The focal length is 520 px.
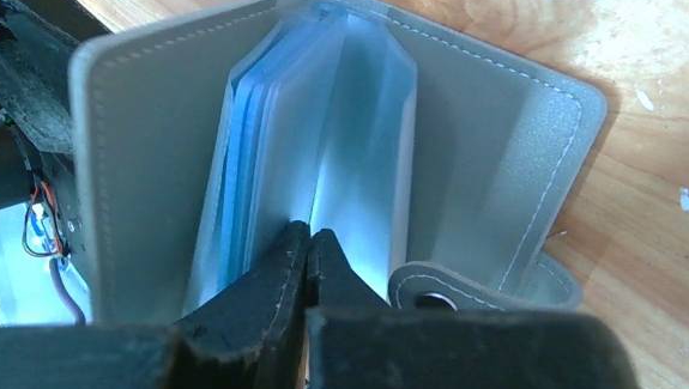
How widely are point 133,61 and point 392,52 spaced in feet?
0.208

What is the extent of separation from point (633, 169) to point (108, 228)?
0.352 feet

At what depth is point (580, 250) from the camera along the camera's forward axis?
0.119 meters

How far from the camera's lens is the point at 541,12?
4.24 inches

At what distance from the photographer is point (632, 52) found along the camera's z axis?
0.099 meters

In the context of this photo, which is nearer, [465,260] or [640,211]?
[640,211]

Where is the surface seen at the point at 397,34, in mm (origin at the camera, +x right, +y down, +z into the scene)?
(13, -41, 129)

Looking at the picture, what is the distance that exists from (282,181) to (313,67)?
27 millimetres

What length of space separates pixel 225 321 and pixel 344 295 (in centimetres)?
2.3

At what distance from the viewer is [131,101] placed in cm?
9.2

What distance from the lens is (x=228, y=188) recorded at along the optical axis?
0.113 m

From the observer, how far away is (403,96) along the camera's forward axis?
0.411 feet

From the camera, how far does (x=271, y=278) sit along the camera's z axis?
0.338 feet

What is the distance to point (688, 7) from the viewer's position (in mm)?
90

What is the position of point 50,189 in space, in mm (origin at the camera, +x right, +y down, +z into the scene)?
(-211, -4, 363)

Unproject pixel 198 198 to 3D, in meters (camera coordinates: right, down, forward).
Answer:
(-0.034, 0.001, 0.120)

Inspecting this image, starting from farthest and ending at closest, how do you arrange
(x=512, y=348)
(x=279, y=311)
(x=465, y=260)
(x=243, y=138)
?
(x=465, y=260) → (x=243, y=138) → (x=279, y=311) → (x=512, y=348)

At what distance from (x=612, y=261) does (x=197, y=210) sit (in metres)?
0.095

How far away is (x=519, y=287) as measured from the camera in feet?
0.420

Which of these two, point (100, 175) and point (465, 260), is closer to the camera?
point (100, 175)

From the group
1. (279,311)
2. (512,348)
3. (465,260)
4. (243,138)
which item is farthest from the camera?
(465,260)

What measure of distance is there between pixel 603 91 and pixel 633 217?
0.027 metres

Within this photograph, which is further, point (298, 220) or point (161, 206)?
point (298, 220)
